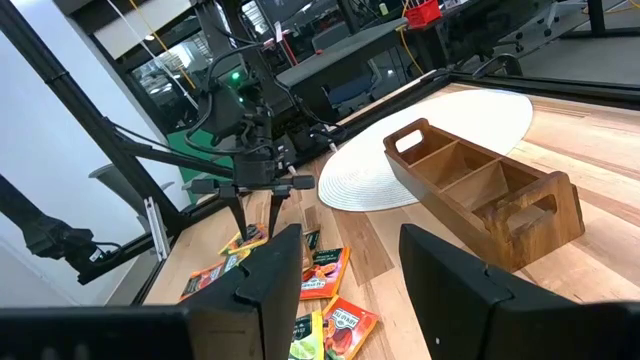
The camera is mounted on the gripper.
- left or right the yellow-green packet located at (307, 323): left
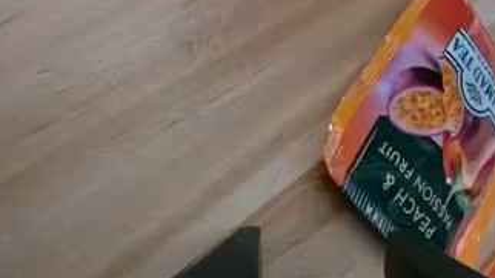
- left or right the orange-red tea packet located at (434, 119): right
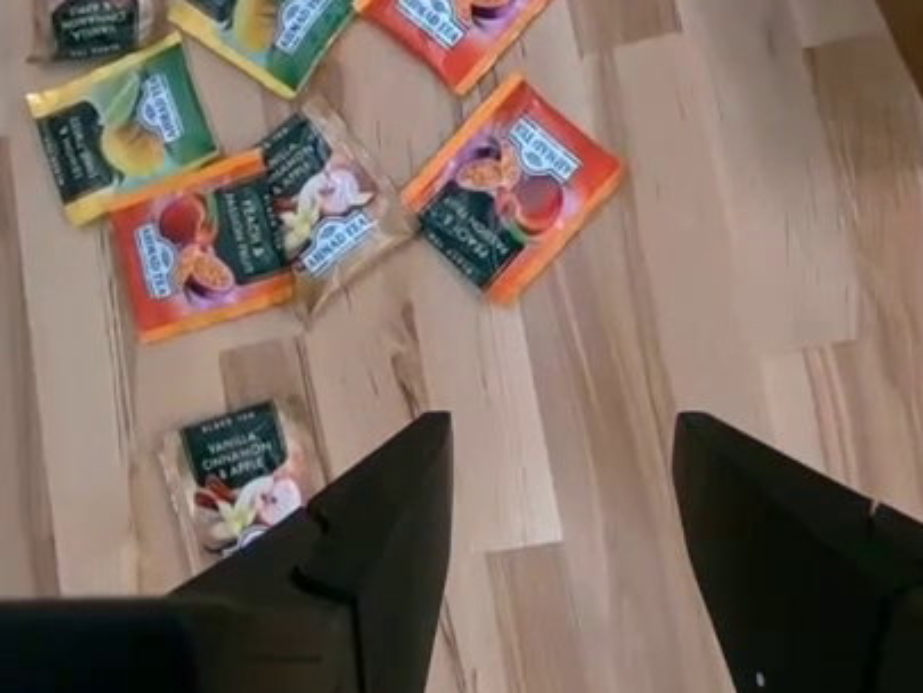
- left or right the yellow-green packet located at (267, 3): left
